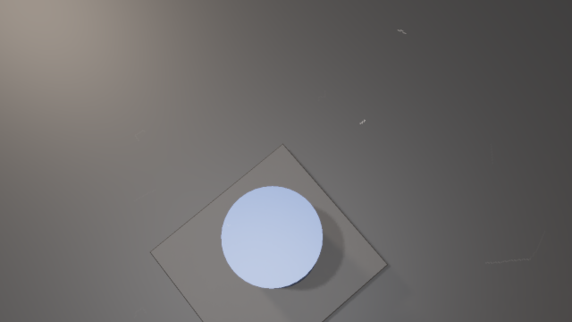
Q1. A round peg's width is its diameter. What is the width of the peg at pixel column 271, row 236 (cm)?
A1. 4.1

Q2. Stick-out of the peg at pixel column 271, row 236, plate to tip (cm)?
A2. 5.5

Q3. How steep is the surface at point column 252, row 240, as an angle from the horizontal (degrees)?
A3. 0

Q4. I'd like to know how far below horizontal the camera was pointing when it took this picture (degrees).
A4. 76

